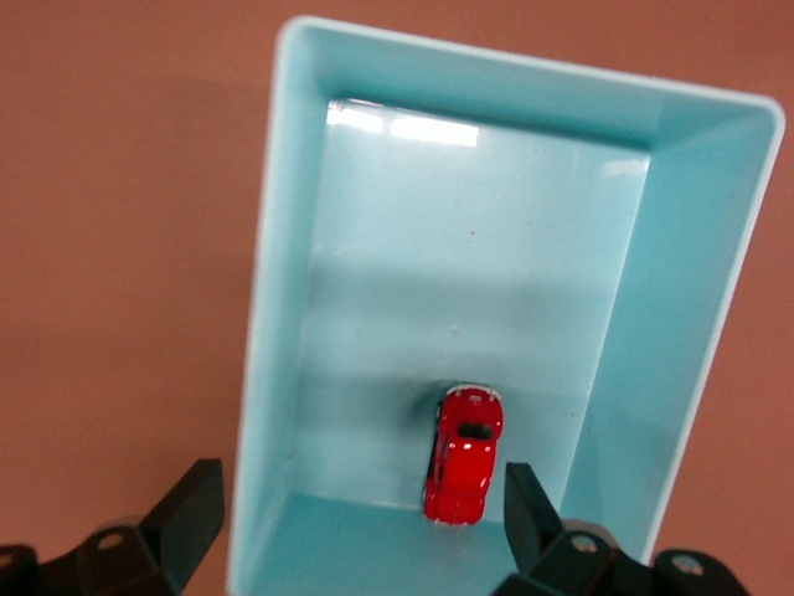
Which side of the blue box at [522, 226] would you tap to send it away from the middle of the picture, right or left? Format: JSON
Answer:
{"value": "left"}
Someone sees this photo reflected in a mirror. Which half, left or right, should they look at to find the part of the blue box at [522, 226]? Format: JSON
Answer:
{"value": "left"}
